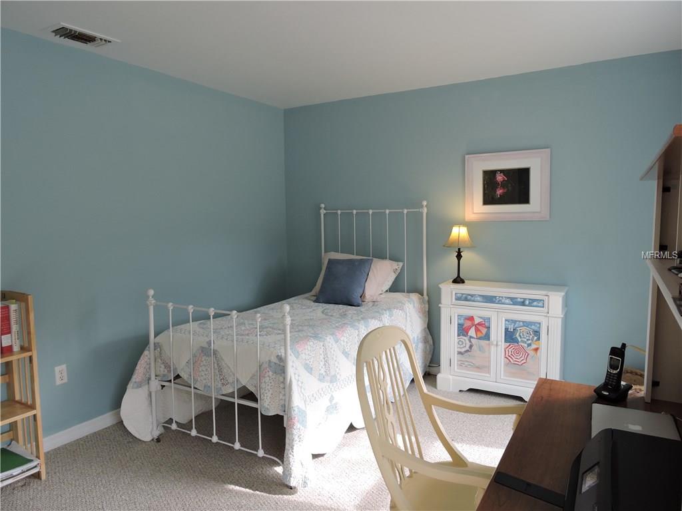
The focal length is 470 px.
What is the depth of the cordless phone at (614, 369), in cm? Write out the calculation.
Edge pixels: (625, 342), (603, 400)
Real size parallel to the image plane ≈ 22.3 cm
Size in pixels = √((625 - 603)² + (400 - 342)²) = 62 px
Depth = focal length · real size / size in pixels = 470 · 22.3 / 62 = 169.0 cm
